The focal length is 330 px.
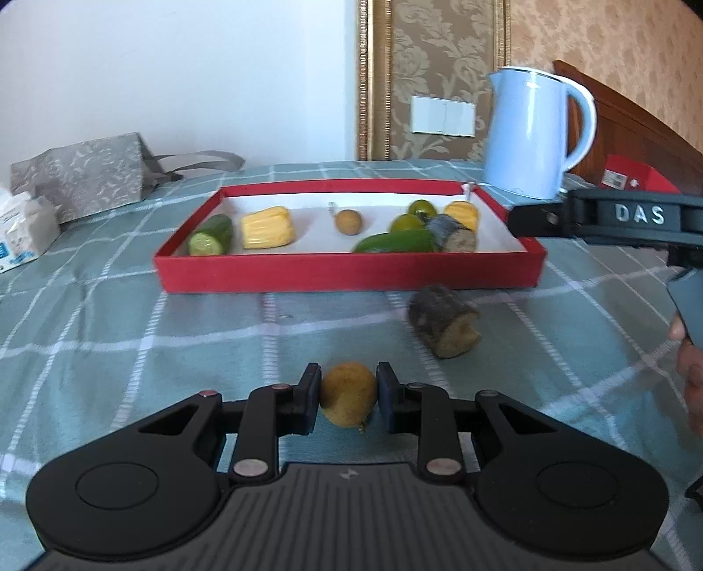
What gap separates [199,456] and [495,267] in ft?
0.75

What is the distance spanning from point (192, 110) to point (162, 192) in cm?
30.5

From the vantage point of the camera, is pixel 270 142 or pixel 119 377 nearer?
pixel 119 377

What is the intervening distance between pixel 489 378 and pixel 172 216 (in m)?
0.41

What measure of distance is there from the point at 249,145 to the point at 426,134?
0.42m

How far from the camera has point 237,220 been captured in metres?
0.36

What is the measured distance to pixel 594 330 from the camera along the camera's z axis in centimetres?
20.3

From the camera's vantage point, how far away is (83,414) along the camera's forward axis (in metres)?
0.14

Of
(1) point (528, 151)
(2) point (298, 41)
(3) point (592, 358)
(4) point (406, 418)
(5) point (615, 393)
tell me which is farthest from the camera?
(2) point (298, 41)

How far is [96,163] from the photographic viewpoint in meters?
0.38

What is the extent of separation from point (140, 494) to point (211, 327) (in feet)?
0.56

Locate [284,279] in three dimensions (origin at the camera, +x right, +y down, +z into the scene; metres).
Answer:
(-0.045, -0.009, 0.232)

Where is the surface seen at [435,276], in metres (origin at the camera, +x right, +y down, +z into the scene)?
(0.064, -0.012, 0.234)

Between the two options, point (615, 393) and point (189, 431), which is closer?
point (189, 431)

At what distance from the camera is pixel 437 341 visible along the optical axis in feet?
0.58

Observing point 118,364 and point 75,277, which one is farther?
point 75,277

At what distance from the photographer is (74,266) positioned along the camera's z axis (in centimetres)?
27.9

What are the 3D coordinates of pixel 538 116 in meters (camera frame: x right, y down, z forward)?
(0.320, -0.296, 0.426)

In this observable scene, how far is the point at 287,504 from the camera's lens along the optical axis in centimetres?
5.1

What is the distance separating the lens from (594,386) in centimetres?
15.9

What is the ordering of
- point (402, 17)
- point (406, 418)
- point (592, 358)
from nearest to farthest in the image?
point (406, 418) → point (592, 358) → point (402, 17)

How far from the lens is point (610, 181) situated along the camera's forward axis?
561 mm

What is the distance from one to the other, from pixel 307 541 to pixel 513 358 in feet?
0.59
